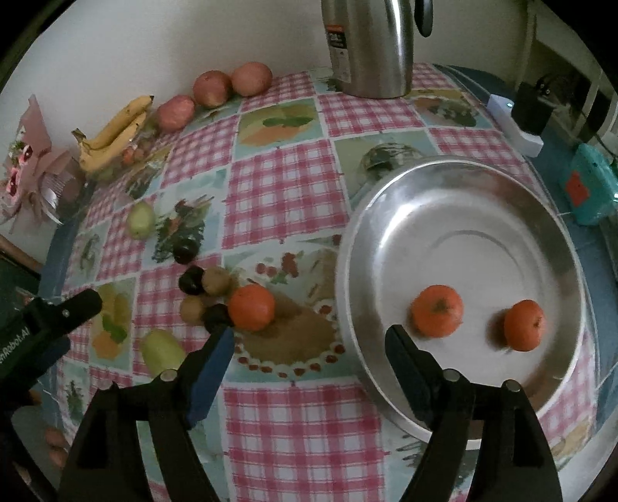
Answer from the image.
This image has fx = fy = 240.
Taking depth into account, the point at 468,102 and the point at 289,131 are 28.9 centimeters apart.
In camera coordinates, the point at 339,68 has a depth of 25.3 centimeters.
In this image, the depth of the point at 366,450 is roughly 13.0 centimeters.
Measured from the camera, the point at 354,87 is 26.8 centimeters away.
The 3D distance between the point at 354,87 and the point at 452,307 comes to 31.7 centimeters.
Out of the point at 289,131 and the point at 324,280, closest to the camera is the point at 324,280.
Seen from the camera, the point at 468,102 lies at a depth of 24.0 centimeters.
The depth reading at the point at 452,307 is 13.0 centimeters.
